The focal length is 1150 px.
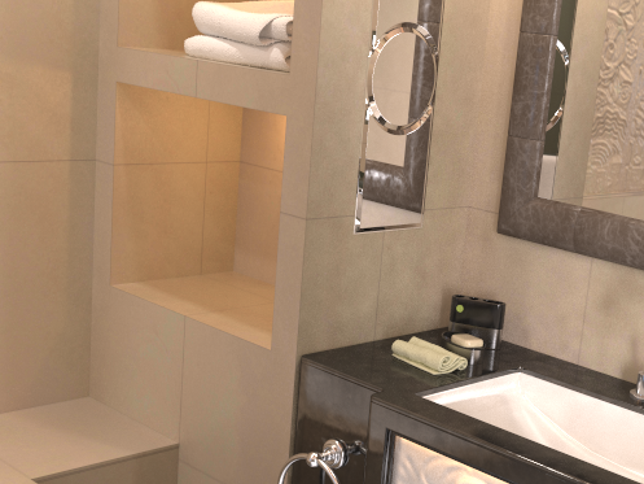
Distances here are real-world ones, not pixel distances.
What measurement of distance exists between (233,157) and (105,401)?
27.5 inches

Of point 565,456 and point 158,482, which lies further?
point 158,482

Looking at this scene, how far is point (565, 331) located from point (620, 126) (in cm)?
46

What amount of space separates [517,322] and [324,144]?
2.05ft

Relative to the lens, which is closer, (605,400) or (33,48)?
(605,400)

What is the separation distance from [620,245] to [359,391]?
606 mm

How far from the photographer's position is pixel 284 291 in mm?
2372

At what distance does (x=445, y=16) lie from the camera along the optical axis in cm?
246

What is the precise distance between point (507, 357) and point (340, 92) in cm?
67

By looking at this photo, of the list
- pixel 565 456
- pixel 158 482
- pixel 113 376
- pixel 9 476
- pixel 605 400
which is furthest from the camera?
pixel 113 376

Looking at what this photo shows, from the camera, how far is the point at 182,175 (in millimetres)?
2932

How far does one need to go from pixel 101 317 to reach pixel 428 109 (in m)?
0.99

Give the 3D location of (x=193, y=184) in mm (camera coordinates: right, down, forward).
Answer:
(-320, -142, 2961)

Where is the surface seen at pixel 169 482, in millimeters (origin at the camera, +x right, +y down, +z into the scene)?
(-354, 559, 2697)

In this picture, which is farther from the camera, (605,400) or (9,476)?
(9,476)

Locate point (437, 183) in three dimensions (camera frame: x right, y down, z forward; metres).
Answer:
(0.26, -0.13, 2.55)

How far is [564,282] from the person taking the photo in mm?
2451

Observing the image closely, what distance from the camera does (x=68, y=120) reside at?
278 centimetres

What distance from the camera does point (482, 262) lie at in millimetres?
2619

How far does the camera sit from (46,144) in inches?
108

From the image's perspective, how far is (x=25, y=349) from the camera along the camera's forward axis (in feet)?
9.25

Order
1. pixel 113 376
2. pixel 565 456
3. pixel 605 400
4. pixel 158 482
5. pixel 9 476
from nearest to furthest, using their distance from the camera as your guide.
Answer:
pixel 565 456, pixel 605 400, pixel 9 476, pixel 158 482, pixel 113 376

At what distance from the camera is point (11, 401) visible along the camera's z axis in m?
2.82
